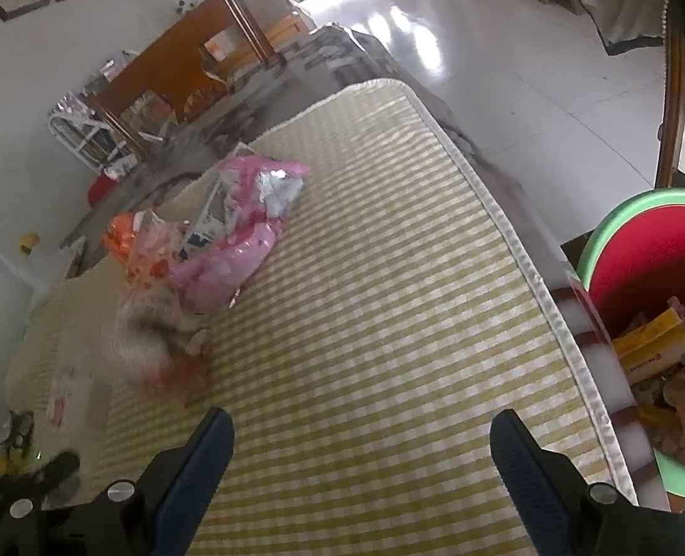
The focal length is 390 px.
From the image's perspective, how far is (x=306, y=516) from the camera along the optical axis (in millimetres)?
176

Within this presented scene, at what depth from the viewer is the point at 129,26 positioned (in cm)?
173.7

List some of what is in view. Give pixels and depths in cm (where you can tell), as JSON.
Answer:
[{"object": "yellow box", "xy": [653, 347], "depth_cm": 29.1}, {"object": "orange bag", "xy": [127, 237]}, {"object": "bin", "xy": [675, 199], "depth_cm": 23.0}, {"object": "green-striped mat", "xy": [392, 300], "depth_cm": 22.5}, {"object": "pink bag", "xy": [242, 231], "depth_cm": 29.9}]

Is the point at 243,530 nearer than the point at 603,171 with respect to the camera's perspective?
Yes

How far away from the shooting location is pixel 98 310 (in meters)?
0.447

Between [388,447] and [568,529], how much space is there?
0.129 metres

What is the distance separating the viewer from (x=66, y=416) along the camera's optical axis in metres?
0.369

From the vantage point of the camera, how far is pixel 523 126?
51.36 inches

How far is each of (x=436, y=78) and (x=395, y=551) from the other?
2065 mm

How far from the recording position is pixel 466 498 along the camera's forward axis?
0.474 ft

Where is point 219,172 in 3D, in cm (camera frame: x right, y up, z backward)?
(-10.4, 9.0, -30.7)

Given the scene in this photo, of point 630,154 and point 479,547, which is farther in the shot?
point 630,154

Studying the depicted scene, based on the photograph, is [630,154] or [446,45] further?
[446,45]

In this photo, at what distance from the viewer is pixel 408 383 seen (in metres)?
0.192

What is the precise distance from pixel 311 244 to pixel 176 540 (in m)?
0.238

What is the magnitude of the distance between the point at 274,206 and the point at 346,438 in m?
0.200

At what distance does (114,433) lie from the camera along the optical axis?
29.8cm

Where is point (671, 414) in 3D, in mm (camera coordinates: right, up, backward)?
(332, -129, -266)
